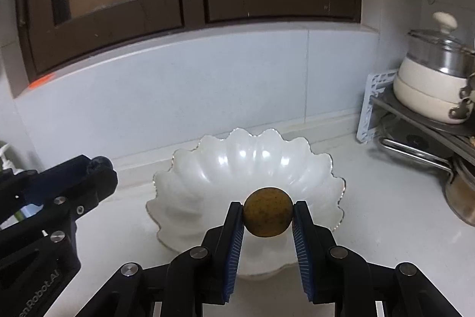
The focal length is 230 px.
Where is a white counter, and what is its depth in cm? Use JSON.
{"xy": [390, 226], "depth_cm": 32.5}
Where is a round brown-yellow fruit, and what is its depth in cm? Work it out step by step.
Pixel: (267, 216)
Edges: (268, 187), (268, 237)
Apparent span = 237 - 187 = 50 px
Real span ~ 2.6 cm
Depth = focal length * real span / apparent span = 230 * 2.6 / 50 = 12.0 cm
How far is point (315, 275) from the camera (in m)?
0.07
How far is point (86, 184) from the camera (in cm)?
9.9
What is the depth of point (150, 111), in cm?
36.9
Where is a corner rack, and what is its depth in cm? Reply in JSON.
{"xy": [427, 131], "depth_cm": 32.8}
